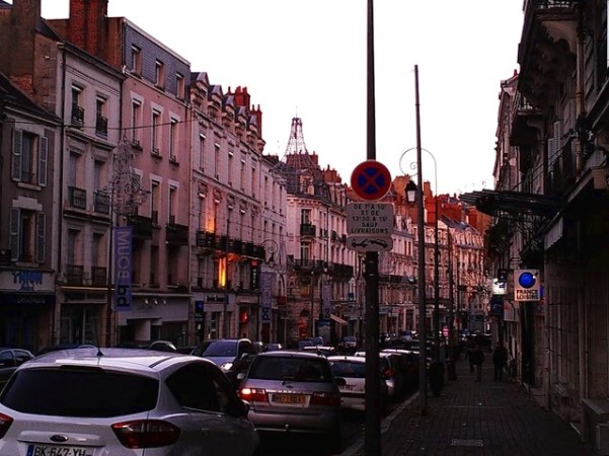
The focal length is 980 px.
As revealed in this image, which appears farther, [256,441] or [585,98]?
[585,98]

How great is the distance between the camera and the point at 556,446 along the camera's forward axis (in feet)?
55.4

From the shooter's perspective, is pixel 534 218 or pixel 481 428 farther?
pixel 534 218

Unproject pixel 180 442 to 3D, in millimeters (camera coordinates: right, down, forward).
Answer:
(-972, 1685, 7676)

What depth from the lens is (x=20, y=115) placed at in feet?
121

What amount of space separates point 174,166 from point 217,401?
142 ft

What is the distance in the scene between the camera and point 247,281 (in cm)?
6569

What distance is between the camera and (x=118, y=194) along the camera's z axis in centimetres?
4206

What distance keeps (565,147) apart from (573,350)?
536 centimetres

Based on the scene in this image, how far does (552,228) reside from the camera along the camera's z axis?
47.4ft

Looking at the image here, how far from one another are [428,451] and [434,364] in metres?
15.1

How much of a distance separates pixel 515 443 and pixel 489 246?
103 ft

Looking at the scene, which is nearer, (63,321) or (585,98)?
(585,98)

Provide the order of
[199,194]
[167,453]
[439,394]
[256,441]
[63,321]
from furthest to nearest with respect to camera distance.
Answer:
[199,194]
[63,321]
[439,394]
[256,441]
[167,453]

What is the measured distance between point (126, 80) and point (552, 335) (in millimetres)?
27535

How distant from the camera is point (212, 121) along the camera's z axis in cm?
5712

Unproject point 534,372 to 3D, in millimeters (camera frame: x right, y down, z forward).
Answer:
(7833, 4917, 33250)

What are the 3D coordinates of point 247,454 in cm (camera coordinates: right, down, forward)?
(-55, 218, 938)

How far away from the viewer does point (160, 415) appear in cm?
761

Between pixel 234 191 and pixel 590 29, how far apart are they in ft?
158

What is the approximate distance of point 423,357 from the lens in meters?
24.3

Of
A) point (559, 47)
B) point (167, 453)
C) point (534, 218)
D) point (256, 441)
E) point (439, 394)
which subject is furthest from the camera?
point (439, 394)

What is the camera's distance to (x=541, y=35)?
1789 centimetres
